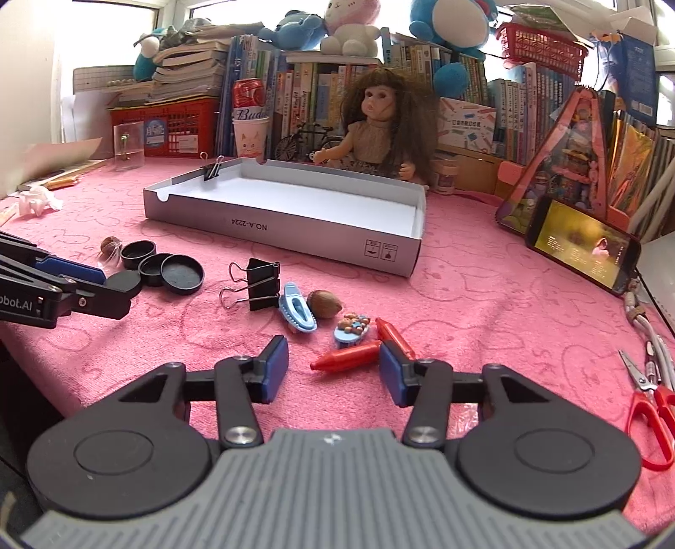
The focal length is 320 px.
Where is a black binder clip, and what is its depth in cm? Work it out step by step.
Pixel: (263, 284)
Opposite edges: (249, 306), (250, 258)
Size in pixels = √((250 − 249)² + (306 − 258)²) = 48 px
True size ≈ 3.2 cm
Distance = focal length × true size ÷ size in pixels = 320 × 3.2 ÷ 48 = 21.3 cm
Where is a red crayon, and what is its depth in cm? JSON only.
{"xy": [359, 355], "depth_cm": 16.7}
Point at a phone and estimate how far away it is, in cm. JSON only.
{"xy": [565, 233], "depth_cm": 33.6}
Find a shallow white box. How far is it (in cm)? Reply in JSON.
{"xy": [310, 202], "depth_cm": 41.3}
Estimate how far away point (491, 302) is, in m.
0.244
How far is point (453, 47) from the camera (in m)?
0.534
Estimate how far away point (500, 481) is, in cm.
3.9
